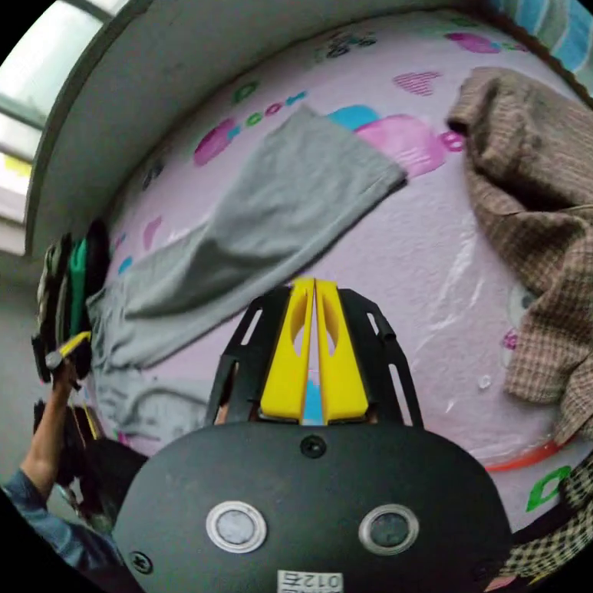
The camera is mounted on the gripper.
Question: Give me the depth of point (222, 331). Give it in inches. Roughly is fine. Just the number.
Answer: 15

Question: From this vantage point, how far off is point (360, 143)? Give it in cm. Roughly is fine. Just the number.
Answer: 29

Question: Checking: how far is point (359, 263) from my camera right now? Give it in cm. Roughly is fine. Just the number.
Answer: 28

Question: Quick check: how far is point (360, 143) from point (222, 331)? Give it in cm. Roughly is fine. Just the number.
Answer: 41

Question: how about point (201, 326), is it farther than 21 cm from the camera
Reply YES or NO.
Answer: YES

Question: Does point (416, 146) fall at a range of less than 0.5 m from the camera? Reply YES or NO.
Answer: YES

